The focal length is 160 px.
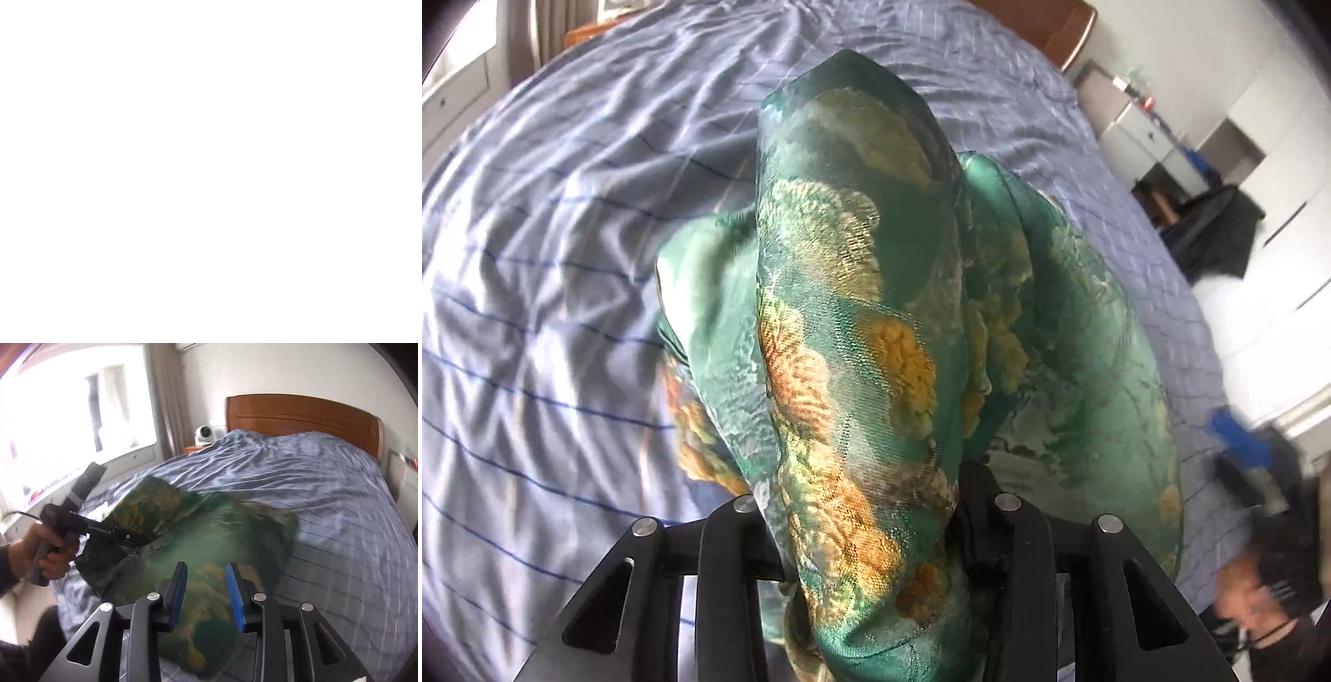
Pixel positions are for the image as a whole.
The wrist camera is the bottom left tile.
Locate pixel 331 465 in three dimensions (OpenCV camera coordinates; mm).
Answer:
(877, -401, 819)

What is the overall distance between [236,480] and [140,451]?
6.177ft

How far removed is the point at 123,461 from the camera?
187.0 cm

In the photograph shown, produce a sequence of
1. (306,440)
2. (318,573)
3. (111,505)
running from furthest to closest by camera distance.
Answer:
(306,440) → (111,505) → (318,573)

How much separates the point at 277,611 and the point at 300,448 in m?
1.374

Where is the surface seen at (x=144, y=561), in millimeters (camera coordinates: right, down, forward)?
(-92, 58, 227)

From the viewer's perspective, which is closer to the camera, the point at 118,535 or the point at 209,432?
the point at 118,535

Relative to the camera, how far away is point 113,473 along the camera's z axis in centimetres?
182.4

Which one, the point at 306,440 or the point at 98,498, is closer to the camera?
the point at 98,498

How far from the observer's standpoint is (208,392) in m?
1.663

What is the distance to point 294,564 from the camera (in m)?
0.266

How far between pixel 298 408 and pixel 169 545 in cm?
174.0

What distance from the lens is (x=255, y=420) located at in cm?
144.8

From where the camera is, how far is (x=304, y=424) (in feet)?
3.716

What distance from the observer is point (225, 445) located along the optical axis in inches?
49.97

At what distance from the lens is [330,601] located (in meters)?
0.180

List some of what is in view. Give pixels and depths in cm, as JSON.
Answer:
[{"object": "sheet", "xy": [339, 499], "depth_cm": 47.3}]

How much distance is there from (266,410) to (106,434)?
2332 mm
